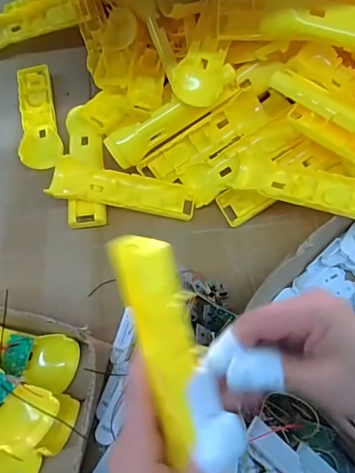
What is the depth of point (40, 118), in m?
0.53
